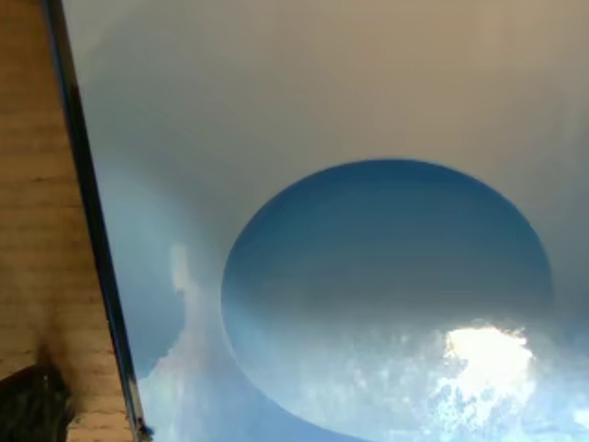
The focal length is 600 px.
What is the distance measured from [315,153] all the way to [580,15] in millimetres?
33

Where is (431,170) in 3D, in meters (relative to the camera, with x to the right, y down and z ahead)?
(0.016, -0.006, 0.070)

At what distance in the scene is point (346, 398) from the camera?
8.7 cm

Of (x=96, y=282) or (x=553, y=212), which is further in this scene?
(x=96, y=282)

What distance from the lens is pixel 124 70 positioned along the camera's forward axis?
6.8 cm

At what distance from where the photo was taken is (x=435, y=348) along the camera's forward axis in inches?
3.22

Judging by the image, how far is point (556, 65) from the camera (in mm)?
62

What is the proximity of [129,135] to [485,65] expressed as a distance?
4.2 cm

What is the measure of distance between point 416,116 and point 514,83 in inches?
0.45

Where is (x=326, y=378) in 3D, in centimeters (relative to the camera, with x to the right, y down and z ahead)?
(0.5, 2.2, 8.6)

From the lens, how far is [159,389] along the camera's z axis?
9.1 centimetres

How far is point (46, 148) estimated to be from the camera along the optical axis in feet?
0.267

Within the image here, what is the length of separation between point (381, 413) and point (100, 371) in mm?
45

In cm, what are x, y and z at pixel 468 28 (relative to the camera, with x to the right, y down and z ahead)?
(1.9, -2.1, 6.2)

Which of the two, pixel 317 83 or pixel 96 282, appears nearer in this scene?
pixel 317 83

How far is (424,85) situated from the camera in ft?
0.214

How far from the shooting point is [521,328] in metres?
0.079

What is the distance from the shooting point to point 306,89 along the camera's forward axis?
67 mm

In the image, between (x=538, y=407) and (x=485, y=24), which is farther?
(x=538, y=407)

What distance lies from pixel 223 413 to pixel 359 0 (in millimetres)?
62
